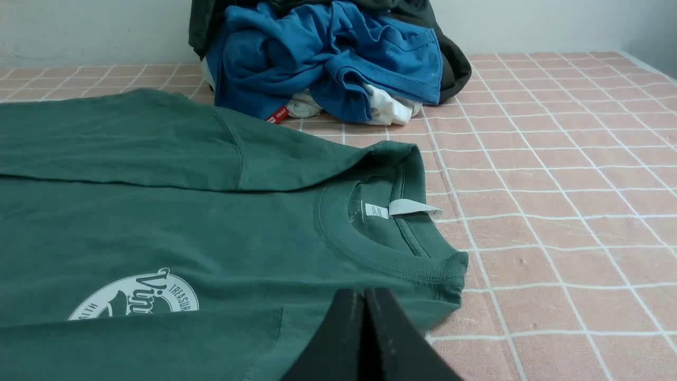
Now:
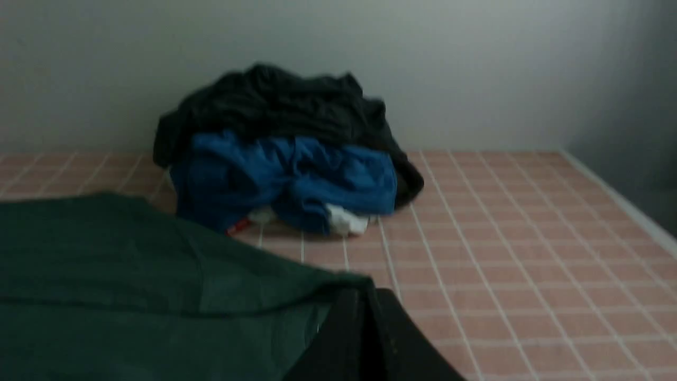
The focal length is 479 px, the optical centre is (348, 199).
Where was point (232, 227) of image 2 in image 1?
[272, 119]
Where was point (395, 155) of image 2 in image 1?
[440, 36]
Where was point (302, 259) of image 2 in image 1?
[344, 143]
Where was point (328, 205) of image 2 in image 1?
[370, 86]
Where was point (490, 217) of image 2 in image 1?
[543, 105]
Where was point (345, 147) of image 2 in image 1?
[385, 20]
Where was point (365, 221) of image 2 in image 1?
[409, 109]
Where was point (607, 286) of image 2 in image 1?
out of view
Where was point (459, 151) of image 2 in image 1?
[506, 58]
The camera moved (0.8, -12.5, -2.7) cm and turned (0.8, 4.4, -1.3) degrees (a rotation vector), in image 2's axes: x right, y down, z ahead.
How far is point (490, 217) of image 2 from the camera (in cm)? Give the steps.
Same point in image 1: (543, 105)
Lens distortion: small
With the camera's turn undone = (543, 105) rotated by (-0.8, -4.4, 1.3) degrees = (503, 118)
Disparity in y = 118 − 217 = -99 px
Pixels from centre = 118 − 199 = -81 px
Depth = (focal length × move down − pixels from centre × move ahead) ÷ disparity = (479 × (-12.5) − (-81) × (-2.7)) ÷ (-99) = (-5987.5 − 218.7) ÷ (-99) = -6206.2 ÷ (-99) = 62.7 cm
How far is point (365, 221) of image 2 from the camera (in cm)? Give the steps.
Same point in image 1: (409, 109)
Lens distortion: small
With the camera's turn undone = (409, 109) rotated by (-0.8, -4.4, 1.3) degrees = (374, 117)
Disparity in y = 117 − 221 = -104 px
Pixels from centre = 117 − 199 = -82 px
Depth = (focal length × move down − pixels from centre × move ahead) ÷ disparity = (479 × (-12.5) − (-82) × (-2.7)) ÷ (-104) = (-5987.5 − 221.4) ÷ (-104) = -6208.9 ÷ (-104) = 59.7 cm
